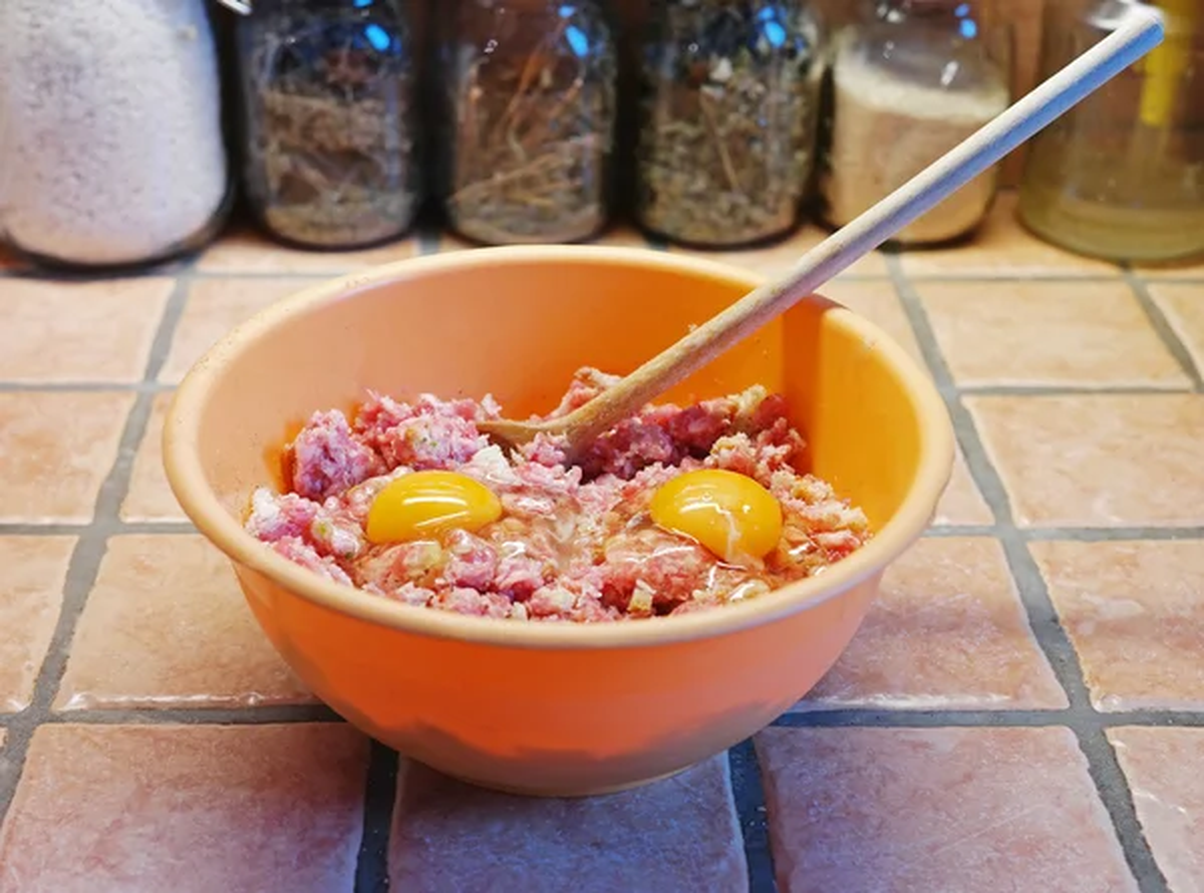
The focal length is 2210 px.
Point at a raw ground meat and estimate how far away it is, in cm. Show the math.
Location: (548, 508)
Edge pixels: (253, 502), (861, 514)
Size in the image = sqrt((861 - 253)**2 + (514 - 502)**2) = 608 px
Physical size ~ 19.4 cm
Distance from the camera = focal length * physical size / size in the image = 2210 * 19.4 / 608 = 70.5 cm
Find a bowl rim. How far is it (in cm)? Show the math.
Location: (530, 631)
Edge pixels: (163, 450), (940, 486)
Size in the image = sqrt((940 - 163)**2 + (486 - 450)**2) = 778 px
Physical size ~ 21.6 cm
Distance from the camera = focal length * physical size / size in the image = 2210 * 21.6 / 778 = 61.4 cm
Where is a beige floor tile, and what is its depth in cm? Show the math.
Location: (1048, 336)
Edge pixels: (930, 320), (1172, 356)
Size in the image = sqrt((1172 - 930)**2 + (356 - 320)**2) = 245 px
Physical size ~ 10.7 cm
Distance from the camera = focal length * physical size / size in the image = 2210 * 10.7 / 245 = 96.5 cm
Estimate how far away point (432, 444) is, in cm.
72.8
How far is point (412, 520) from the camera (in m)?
0.690
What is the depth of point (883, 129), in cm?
101.1
